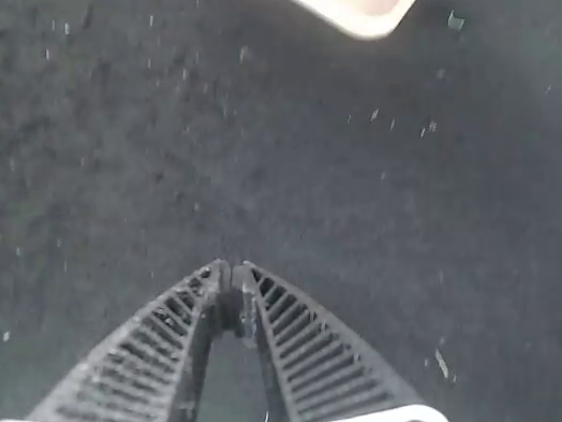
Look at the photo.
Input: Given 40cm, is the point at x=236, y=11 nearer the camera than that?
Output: yes
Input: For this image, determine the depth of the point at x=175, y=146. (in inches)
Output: About 7.4in.
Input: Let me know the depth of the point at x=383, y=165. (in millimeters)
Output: 197mm from the camera.
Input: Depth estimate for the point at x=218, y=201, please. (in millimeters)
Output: Looks like 181mm.
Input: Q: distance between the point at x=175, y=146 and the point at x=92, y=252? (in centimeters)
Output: Around 5.0cm, point to point.
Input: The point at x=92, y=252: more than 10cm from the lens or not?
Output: yes
